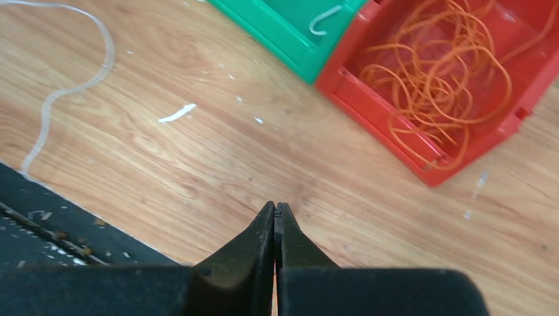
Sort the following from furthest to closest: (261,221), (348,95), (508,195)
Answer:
(508,195)
(348,95)
(261,221)

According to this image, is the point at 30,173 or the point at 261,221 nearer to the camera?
the point at 261,221

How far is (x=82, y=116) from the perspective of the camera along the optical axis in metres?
0.30

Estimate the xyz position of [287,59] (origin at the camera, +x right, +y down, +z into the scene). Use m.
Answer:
(0.007, -0.075, 0.260)

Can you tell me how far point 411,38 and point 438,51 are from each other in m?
0.02

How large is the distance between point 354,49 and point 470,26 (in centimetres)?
9.9

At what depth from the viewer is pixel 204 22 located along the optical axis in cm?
30.6

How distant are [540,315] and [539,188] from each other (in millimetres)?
101

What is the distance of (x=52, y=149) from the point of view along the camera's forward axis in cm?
30.1

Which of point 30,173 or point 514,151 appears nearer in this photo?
point 514,151

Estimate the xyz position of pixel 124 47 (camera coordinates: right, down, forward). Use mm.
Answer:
(-139, -99, 309)

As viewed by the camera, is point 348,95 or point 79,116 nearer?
point 348,95

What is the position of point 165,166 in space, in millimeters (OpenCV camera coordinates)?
(-97, 7, 291)

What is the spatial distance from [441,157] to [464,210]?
6.9 cm

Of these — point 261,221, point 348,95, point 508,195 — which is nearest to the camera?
point 261,221

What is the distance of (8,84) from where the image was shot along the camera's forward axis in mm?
313

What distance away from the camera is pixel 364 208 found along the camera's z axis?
0.27m

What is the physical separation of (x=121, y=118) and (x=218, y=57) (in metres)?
0.10

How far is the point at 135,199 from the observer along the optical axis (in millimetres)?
289

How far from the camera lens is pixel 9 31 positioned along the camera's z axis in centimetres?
32.0

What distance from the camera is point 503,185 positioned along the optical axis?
267mm

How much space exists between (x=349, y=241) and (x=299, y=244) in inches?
7.41

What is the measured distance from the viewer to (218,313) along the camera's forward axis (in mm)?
46
